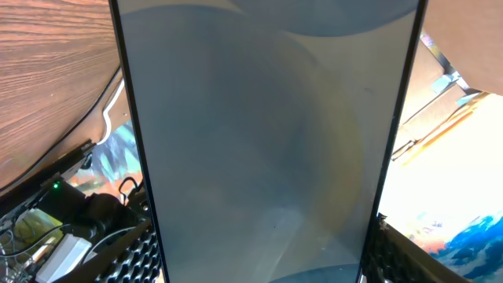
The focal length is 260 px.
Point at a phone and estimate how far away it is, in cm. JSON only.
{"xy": [266, 79], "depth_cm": 6.9}
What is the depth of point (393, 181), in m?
1.08
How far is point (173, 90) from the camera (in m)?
0.07
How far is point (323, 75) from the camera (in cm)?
6.8
